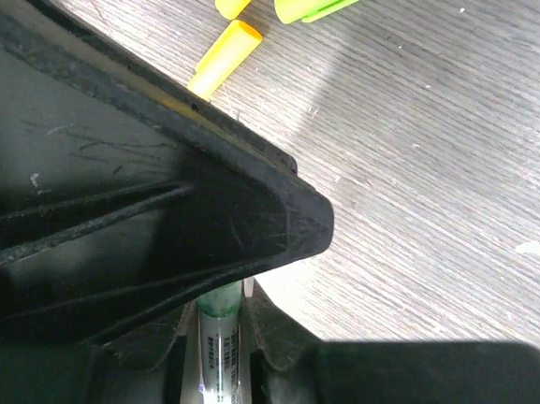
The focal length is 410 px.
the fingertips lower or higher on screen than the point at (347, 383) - higher
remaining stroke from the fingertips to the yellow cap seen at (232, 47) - 84mm
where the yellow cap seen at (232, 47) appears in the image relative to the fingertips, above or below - above
